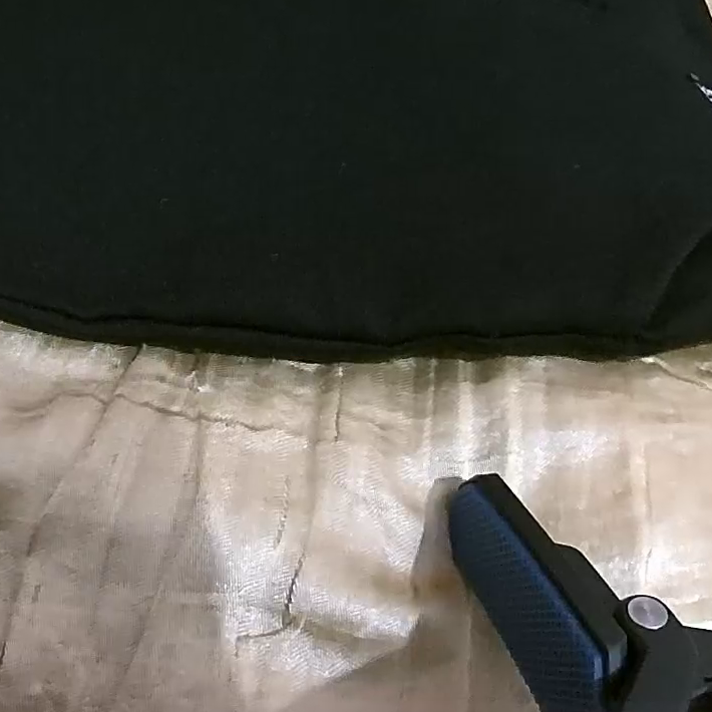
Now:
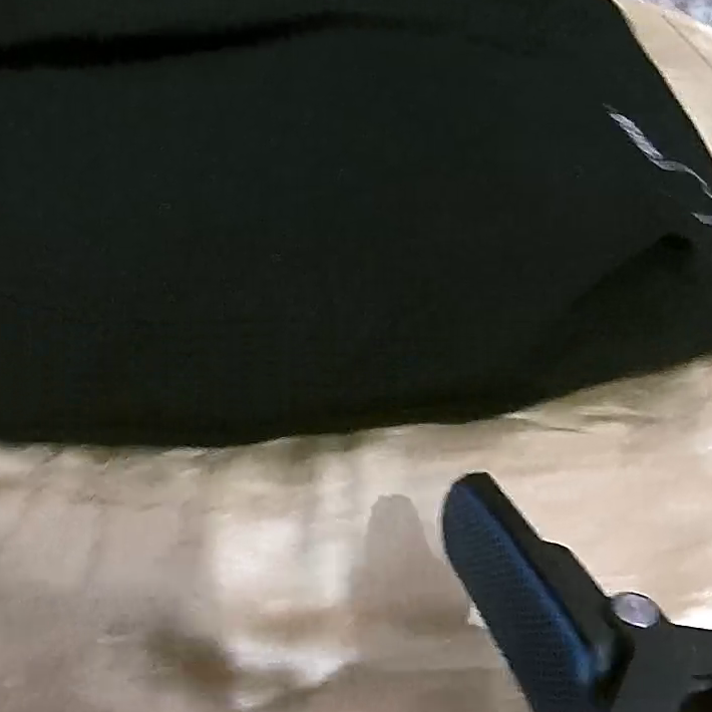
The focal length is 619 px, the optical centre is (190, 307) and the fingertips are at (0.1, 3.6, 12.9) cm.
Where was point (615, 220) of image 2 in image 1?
[699, 186]
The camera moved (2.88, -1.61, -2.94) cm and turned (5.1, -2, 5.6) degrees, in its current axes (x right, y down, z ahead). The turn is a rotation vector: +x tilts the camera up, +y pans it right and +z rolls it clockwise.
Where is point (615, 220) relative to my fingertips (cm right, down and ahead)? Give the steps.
Same point in image 1: (699, 186)
Lens distortion: too large to triangulate
Depth ≈ 17.0 cm
Right of the camera ≈ 14.2 cm
Down from the camera ≈ -2.9 cm
From the fingertips = (right, down, depth) - fingertips = (14.2, -2.9, 17.0) - (0.1, 3.6, 12.9) = (14.1, -6.5, 4.1) cm
Would the fingertips close on that exact spot? no
